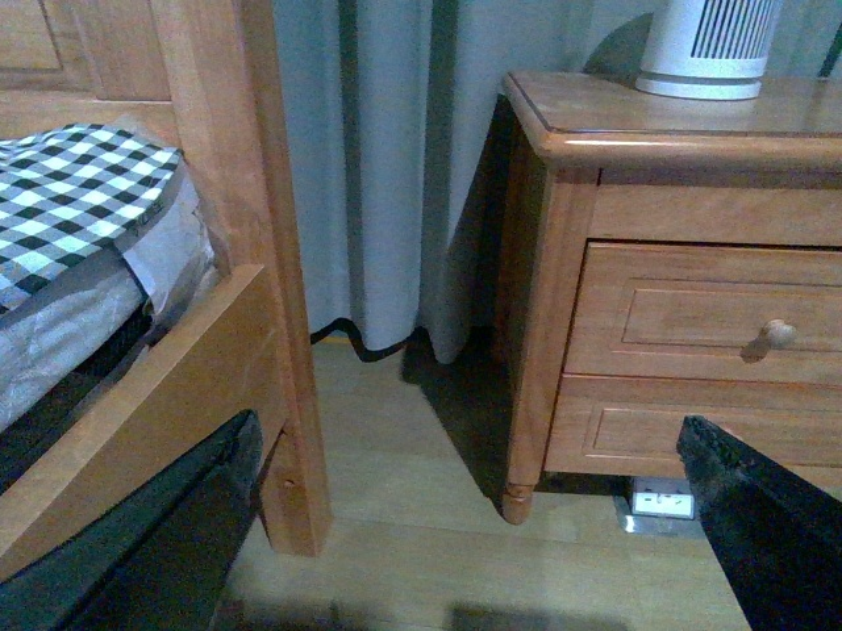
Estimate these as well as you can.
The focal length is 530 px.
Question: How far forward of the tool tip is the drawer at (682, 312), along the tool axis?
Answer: 335 mm

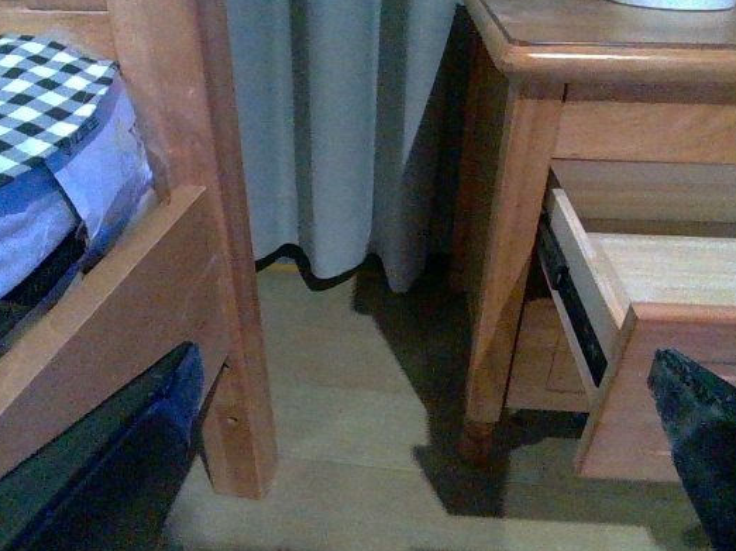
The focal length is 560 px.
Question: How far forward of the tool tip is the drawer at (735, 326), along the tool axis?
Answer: 131 mm

